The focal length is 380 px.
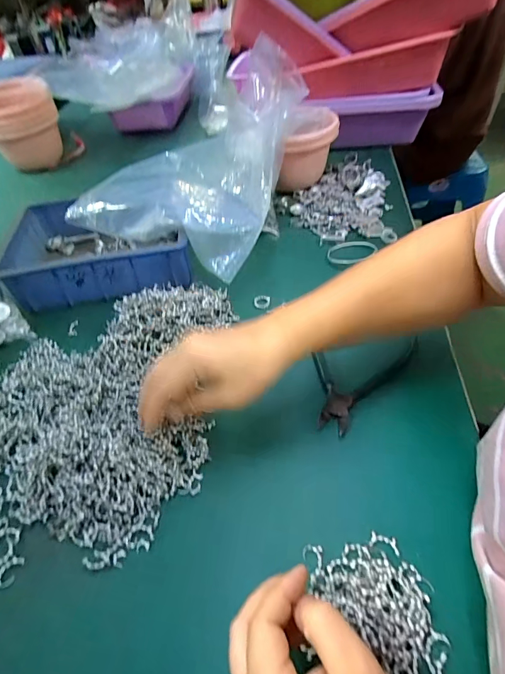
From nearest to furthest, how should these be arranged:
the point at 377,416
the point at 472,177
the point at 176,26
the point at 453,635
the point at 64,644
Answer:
the point at 453,635 → the point at 64,644 → the point at 377,416 → the point at 176,26 → the point at 472,177

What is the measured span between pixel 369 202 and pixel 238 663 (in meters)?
0.577

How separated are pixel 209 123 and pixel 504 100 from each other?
6.262ft

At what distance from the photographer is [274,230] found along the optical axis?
0.571 m

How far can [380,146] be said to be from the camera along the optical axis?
0.719 meters

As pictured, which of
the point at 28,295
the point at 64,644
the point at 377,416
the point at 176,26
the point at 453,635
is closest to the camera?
the point at 453,635

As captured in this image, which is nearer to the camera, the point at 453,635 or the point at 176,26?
the point at 453,635

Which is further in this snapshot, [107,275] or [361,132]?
[361,132]

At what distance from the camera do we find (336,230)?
0.553 metres

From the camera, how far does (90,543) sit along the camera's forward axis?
30.1 cm

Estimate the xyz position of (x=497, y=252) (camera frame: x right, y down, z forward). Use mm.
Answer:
(170, -58, 262)

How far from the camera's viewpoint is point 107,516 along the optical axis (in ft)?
1.018

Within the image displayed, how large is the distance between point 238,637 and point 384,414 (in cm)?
22.6

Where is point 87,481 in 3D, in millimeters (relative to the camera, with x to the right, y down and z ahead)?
(-135, 119, 310)

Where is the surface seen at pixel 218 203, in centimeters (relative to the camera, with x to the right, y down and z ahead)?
(-4.4, -17.0, 48.0)

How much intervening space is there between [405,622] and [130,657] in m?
0.192

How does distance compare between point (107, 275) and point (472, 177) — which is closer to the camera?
point (107, 275)

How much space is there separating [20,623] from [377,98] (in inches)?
31.73

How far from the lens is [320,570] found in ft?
0.906

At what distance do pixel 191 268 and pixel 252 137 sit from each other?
19.9 cm

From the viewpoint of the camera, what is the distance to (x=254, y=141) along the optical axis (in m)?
0.506

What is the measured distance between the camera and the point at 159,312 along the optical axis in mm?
394

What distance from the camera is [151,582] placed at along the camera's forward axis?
290 mm
